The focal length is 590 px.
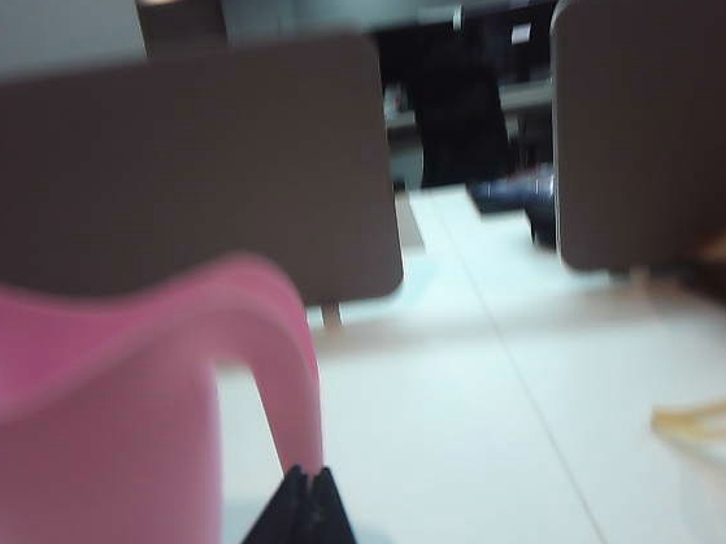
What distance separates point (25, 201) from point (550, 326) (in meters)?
0.64

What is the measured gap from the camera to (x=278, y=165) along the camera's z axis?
27.45 inches

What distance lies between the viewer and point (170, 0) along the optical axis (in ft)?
19.06

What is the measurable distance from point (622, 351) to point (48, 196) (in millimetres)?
671

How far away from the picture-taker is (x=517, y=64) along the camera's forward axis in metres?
3.52

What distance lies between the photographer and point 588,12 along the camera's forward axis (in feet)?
2.09

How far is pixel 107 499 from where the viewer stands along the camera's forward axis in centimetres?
29.9

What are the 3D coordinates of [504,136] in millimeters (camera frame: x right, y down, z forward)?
(662, -632, 2751)

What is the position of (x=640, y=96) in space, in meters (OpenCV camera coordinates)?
(0.311, -0.197, 0.659)

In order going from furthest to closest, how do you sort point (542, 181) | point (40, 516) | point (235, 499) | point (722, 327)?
point (542, 181), point (722, 327), point (235, 499), point (40, 516)

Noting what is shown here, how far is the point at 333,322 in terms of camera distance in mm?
779

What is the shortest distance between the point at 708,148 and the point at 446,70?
2.15 m

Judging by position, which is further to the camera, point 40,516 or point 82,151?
point 82,151

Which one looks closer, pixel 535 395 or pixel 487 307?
pixel 535 395

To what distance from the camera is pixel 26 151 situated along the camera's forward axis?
688mm

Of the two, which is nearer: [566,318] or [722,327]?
[722,327]

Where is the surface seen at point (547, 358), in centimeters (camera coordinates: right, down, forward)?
(19.3, 9.1, 61.8)

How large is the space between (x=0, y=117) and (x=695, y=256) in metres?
0.81

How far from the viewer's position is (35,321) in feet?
1.17

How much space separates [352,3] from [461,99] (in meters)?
3.24

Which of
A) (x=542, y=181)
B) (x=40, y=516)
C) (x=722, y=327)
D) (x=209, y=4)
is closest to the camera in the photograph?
(x=40, y=516)

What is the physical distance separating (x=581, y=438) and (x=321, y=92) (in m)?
0.45

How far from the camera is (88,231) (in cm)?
72.4
